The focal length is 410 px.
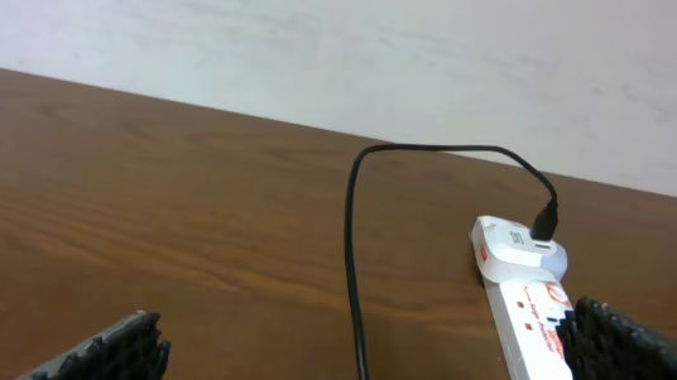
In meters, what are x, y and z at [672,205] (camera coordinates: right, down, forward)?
(0.467, 0.021, 0.553)

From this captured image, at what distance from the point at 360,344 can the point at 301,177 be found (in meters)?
0.242

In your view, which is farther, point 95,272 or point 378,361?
point 95,272

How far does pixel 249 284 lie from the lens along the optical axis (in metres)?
0.329

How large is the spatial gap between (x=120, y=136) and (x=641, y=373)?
1.846 feet

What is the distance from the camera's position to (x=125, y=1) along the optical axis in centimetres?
57.5

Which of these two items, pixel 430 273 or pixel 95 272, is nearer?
pixel 95 272

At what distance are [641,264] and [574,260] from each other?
0.266ft

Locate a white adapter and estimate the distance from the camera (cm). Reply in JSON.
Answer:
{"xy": [514, 244], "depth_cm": 33.5}

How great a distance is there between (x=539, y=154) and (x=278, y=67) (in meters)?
0.407

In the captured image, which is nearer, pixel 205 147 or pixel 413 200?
pixel 413 200

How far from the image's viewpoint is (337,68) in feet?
1.909

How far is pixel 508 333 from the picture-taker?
304 millimetres

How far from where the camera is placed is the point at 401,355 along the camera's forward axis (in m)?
0.289

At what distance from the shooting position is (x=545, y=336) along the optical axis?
291 mm

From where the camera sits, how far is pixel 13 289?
297mm

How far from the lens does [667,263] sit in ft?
1.404

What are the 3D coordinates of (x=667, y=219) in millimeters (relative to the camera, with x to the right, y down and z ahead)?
(431, 38, 517)
